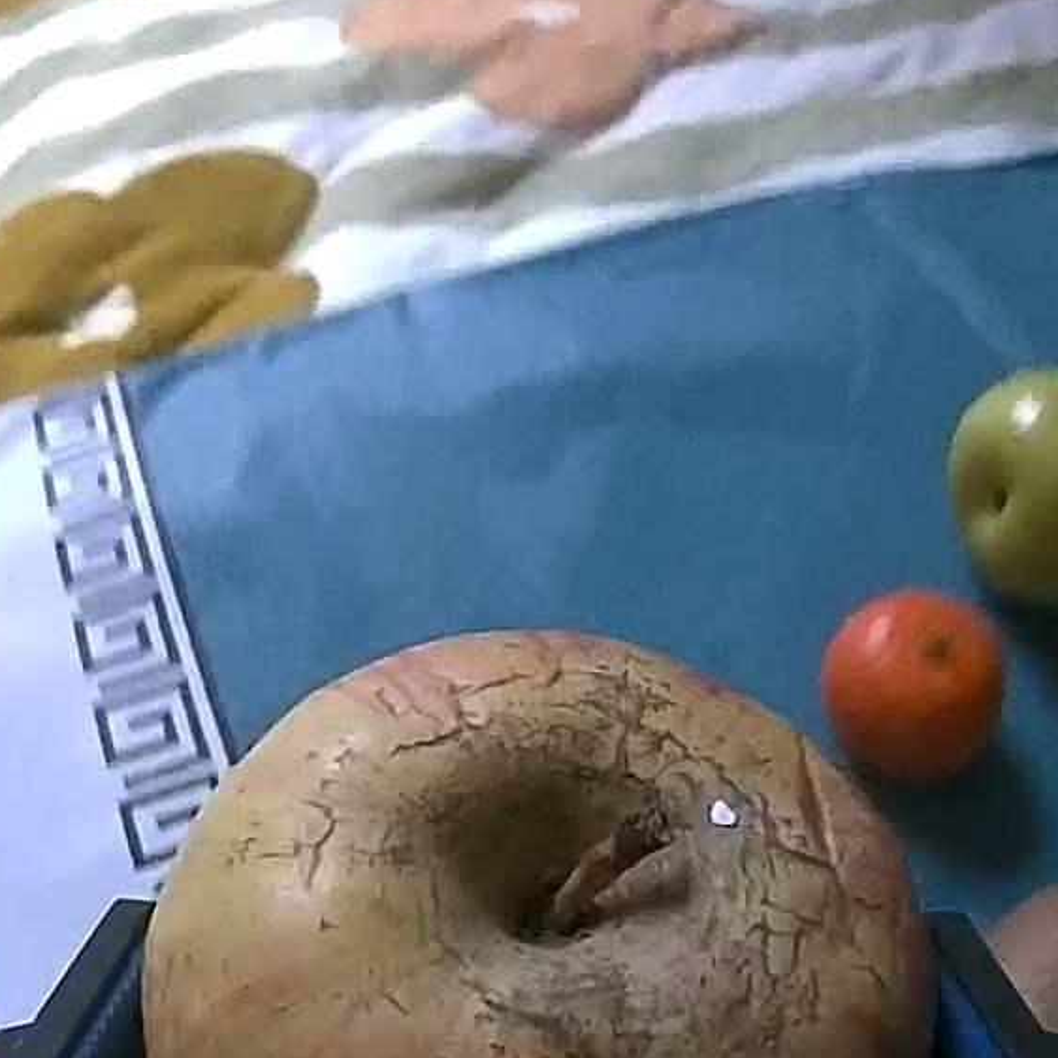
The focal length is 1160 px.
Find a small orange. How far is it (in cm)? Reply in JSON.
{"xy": [910, 669], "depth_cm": 21.4}
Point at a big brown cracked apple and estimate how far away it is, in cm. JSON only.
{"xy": [545, 976], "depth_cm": 8.3}
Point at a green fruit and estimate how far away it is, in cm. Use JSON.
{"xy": [1057, 465], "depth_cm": 22.6}
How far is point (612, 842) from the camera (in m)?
0.091
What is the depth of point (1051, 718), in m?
0.240
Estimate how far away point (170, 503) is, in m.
0.268
